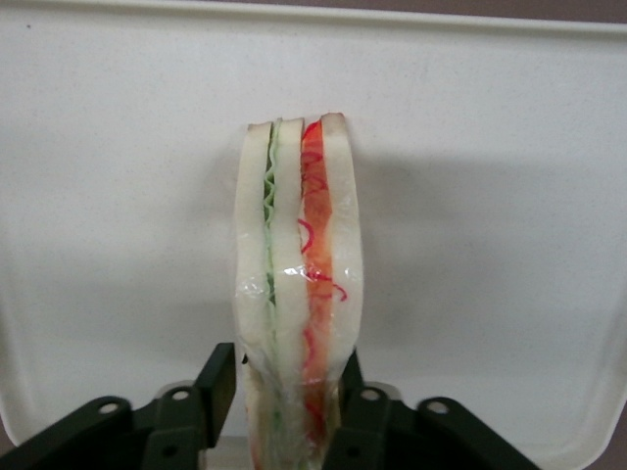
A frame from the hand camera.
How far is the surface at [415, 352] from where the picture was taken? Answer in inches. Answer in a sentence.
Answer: The distance between the lens and the surface at [415, 352] is 9.0 in.
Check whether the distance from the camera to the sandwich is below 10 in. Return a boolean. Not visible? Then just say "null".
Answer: true
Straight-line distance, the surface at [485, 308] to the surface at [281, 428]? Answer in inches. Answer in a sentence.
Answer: In the real scene, the surface at [485, 308] and the surface at [281, 428] are separated by 5.6 in, point to point.
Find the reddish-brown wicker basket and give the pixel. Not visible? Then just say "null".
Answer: null
